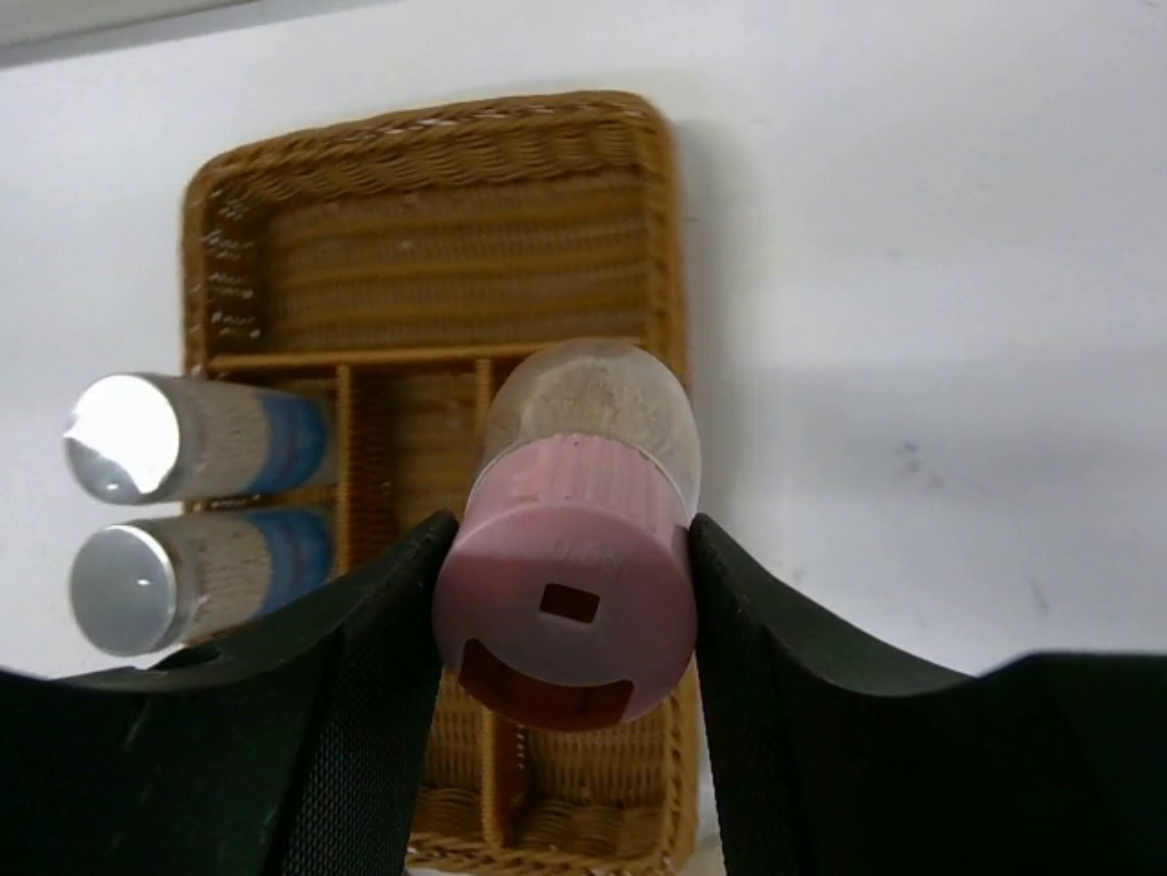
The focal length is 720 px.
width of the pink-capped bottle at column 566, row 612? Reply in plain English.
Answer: That'd be about 1.5in.
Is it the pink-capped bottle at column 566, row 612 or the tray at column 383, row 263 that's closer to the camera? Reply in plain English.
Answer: The pink-capped bottle is closer.
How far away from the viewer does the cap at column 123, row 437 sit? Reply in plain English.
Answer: I'd say 12.0in.
